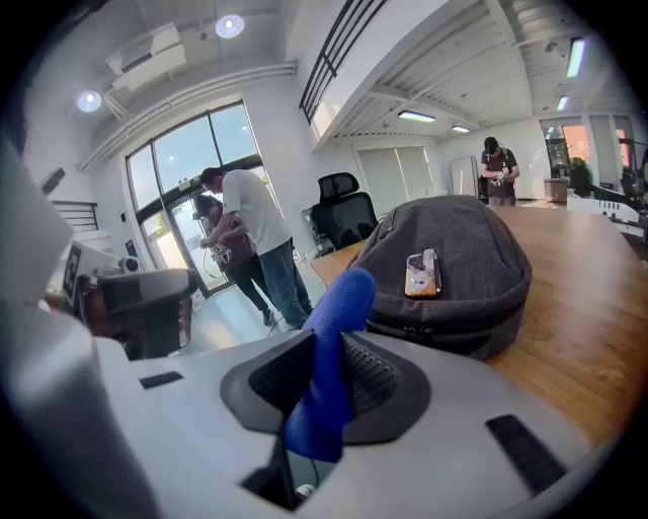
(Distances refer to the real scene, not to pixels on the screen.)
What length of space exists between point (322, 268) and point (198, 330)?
9.044ft

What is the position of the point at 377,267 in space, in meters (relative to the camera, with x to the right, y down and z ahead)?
(0.084, 0.019, 0.238)

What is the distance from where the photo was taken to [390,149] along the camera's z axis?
3.99m

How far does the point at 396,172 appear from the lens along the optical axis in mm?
4197

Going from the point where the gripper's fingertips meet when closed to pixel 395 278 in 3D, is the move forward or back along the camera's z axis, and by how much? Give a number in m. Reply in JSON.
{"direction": "forward", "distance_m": 0.107}

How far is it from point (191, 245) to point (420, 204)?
4.29 metres

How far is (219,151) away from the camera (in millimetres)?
2827

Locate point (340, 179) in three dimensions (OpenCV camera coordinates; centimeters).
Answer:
(12.3, -58.3, 111.4)

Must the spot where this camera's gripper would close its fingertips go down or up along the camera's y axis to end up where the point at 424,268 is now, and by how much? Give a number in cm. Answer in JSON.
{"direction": "up", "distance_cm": 3.5}

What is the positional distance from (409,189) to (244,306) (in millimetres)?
5554

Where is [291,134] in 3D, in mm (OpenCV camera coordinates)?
(-798, -2863, 3039)

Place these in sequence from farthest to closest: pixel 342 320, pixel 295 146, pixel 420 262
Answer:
pixel 295 146 > pixel 420 262 > pixel 342 320

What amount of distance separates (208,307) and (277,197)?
2.89 m

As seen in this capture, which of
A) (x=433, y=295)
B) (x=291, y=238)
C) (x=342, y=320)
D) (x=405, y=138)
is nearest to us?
(x=342, y=320)

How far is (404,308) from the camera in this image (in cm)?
17.1

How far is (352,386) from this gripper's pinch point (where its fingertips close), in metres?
0.05

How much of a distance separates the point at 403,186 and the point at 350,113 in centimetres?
291.8

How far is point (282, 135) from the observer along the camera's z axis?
2.99 m

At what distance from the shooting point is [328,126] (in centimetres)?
232.8

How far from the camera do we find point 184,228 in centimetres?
284.0

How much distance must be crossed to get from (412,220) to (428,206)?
63 millimetres

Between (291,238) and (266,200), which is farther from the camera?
(291,238)

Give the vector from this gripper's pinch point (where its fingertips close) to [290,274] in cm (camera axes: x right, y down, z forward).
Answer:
(-30.4, 11.8, 124.1)

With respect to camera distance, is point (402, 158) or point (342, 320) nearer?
point (342, 320)

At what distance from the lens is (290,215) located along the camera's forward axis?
3433 mm

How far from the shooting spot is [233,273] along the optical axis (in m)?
1.44

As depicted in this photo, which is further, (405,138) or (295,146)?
(405,138)
